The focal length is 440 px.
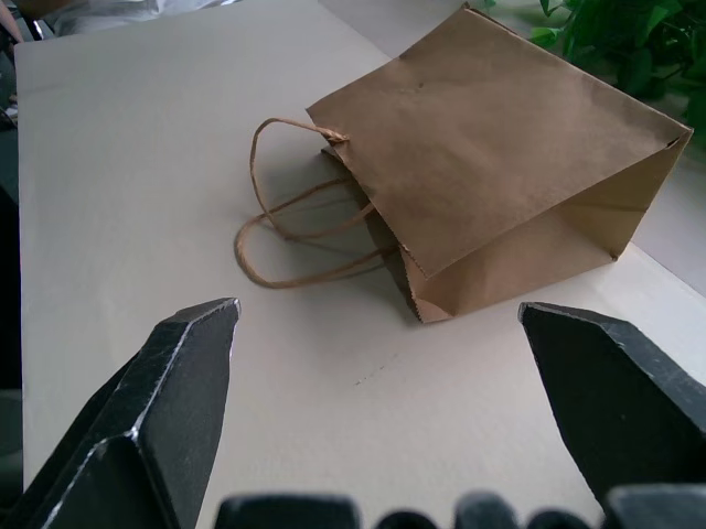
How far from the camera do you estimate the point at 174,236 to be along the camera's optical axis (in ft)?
0.974

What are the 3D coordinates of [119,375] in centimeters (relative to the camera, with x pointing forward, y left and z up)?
(6.5, 3.5, -1.6)

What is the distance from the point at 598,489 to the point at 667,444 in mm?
18

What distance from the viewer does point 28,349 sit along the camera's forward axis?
9.50 inches

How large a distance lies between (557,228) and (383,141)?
11.7cm

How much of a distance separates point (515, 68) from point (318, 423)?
240 mm

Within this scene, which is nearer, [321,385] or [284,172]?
[321,385]

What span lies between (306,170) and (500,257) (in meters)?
0.167

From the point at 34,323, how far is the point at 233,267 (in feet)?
0.396

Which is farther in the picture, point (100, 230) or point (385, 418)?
point (100, 230)

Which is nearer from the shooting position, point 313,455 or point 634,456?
point 634,456

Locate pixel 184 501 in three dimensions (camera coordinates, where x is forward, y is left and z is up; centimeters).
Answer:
(6.6, 2.5, -3.7)

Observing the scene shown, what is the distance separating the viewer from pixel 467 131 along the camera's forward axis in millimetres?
251

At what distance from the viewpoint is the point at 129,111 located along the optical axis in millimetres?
415

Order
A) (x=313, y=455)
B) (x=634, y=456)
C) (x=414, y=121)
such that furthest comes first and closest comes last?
1. (x=414, y=121)
2. (x=313, y=455)
3. (x=634, y=456)

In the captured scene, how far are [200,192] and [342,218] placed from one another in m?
0.115

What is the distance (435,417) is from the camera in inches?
8.03

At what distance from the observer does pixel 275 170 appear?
33.6 cm

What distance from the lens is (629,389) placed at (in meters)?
0.068

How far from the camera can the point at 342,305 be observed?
249 millimetres

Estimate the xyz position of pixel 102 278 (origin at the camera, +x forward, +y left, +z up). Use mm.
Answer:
(275, 159, -7)

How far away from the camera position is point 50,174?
35.3 centimetres

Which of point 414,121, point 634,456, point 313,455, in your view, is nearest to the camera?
point 634,456
